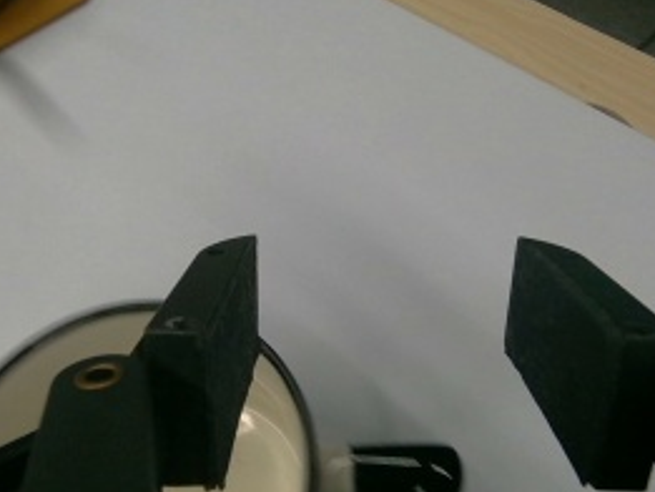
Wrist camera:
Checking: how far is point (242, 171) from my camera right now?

284 mm

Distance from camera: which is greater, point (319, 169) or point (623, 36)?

Point (623, 36)

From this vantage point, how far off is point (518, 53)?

353 mm

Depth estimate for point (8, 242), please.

266 mm

